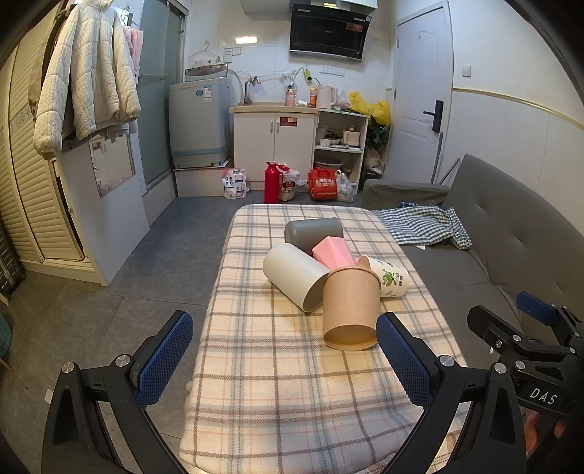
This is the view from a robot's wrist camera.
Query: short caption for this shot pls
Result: Gripper arms over a table of cups
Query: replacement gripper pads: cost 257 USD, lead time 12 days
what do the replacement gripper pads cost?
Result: The replacement gripper pads cost 257 USD.
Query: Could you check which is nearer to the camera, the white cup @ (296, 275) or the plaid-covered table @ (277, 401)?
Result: the plaid-covered table
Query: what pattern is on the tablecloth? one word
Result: Plaid
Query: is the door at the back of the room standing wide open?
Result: No, it looks shut.
